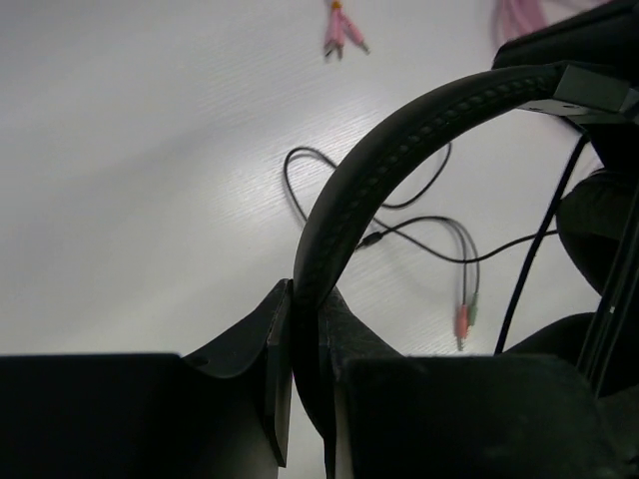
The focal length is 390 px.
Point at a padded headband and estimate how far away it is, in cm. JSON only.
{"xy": [460, 105], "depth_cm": 10.0}
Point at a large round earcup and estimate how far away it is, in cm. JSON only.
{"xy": [593, 212], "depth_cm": 14.0}
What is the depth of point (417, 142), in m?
0.10
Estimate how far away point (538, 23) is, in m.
0.44
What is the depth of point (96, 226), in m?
0.35
